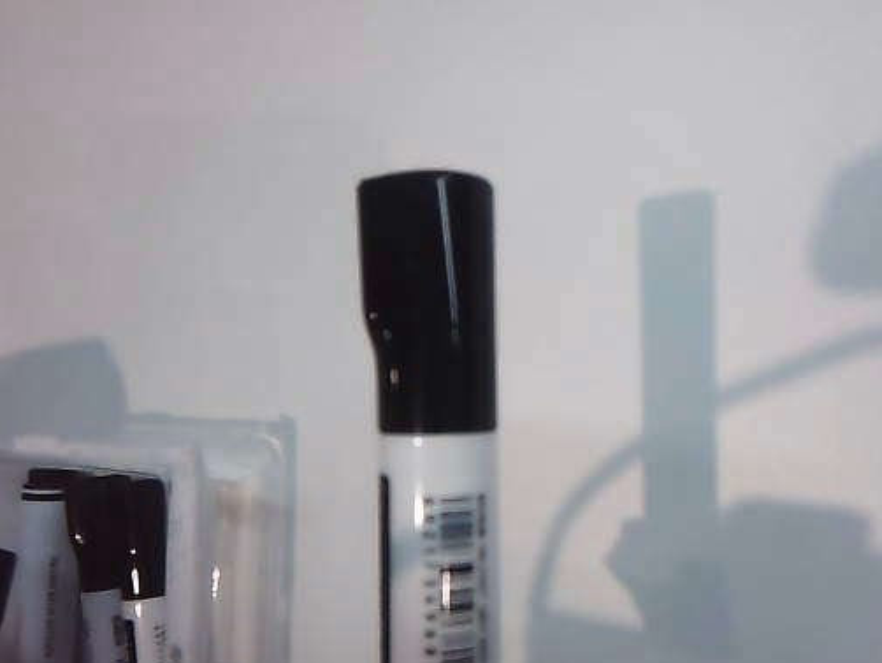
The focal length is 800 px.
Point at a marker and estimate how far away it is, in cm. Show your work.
Position in the image: (427, 217)
Edges: (380, 493), (494, 488)
Apparent size = sqrt((494 - 380)**2 + (493 - 488)**2) = 114 px
Real size ~ 1.3 cm
Depth = focal length * real size / apparent size = 800 * 1.3 / 114 = 9.1 cm
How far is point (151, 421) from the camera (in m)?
0.236
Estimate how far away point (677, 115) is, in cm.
16.9
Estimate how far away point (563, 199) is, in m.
0.180
